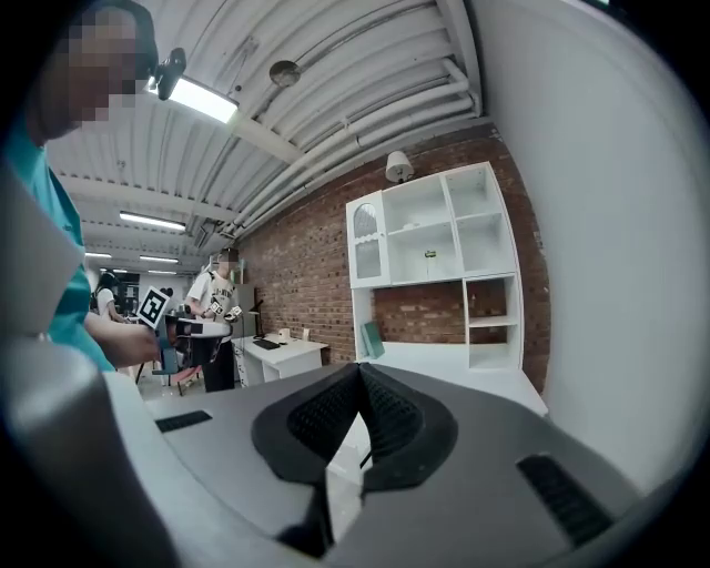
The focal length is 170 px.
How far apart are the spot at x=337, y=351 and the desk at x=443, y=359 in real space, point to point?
Around 100 cm
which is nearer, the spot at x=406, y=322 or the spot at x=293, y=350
The spot at x=406, y=322
